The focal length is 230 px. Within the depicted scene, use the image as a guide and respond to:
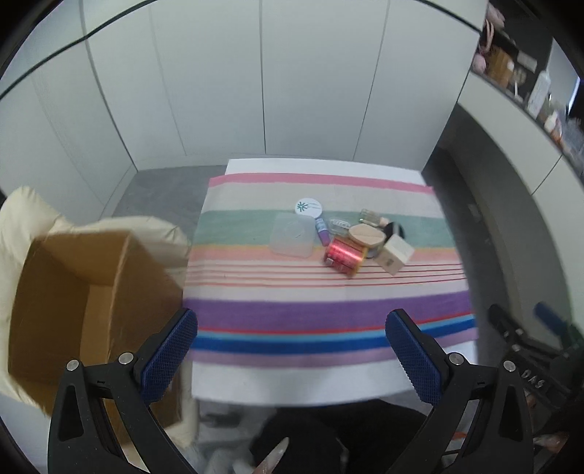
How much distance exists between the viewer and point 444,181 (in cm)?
123.9

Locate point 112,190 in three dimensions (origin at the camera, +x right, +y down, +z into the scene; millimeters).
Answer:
(-1054, -330, 991)

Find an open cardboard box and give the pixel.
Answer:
(73, 292)

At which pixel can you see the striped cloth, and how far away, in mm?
[329, 314], 362 mm

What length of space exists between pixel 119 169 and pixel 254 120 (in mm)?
880

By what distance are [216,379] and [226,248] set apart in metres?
0.238

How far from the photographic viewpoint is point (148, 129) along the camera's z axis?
0.935m

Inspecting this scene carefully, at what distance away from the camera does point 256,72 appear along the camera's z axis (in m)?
0.725

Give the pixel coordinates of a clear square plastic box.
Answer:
[292,234]

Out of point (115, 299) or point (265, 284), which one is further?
point (265, 284)

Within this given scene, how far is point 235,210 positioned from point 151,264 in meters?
0.232

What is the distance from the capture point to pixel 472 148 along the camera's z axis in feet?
3.805

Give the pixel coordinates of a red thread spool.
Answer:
(344, 255)

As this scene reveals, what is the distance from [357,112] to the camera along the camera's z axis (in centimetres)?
86.7

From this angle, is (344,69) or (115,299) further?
(344,69)

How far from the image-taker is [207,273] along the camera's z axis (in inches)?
15.37

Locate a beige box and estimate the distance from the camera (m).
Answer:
[397,253], 0.365 m

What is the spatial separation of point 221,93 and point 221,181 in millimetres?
629

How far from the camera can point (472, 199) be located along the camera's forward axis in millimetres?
1184

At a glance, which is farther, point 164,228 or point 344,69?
point 344,69

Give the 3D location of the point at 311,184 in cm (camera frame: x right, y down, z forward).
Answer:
(4.9, -14.4, 50.7)

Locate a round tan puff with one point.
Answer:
(366, 235)

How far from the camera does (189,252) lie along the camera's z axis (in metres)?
0.413
